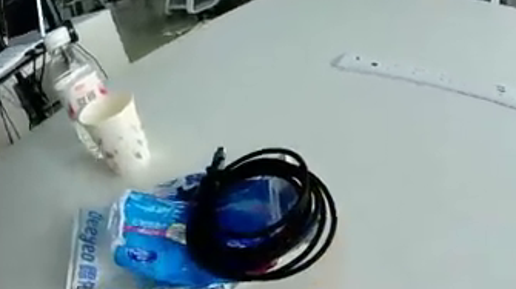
Planning a pinch grasp: is the paper cup at column 116, row 129 narrower than the 34 mm finger gap? (yes/no) No.
